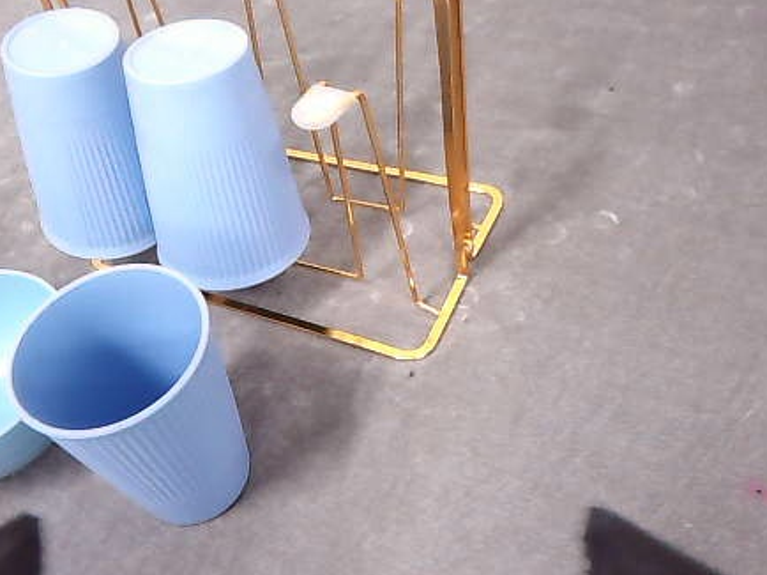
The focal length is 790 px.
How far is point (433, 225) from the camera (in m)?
0.459
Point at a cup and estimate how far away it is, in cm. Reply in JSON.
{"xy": [59, 52], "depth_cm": 37.5}
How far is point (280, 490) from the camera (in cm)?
37.7
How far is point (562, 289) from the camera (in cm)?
41.2
